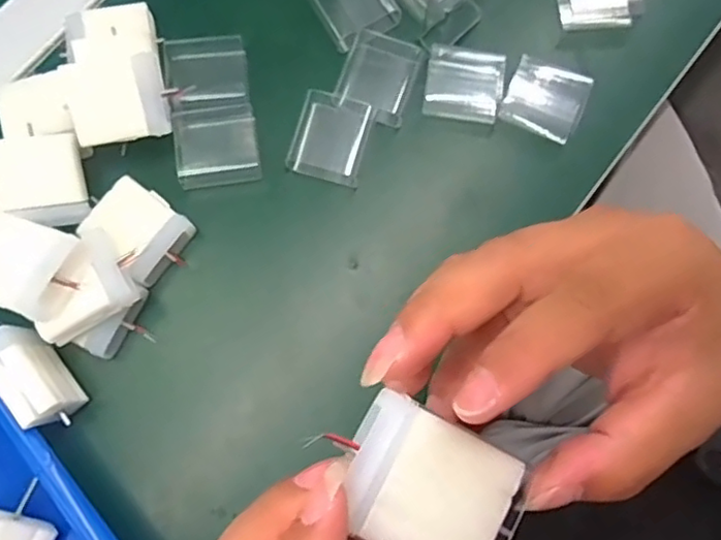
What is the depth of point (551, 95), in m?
0.36
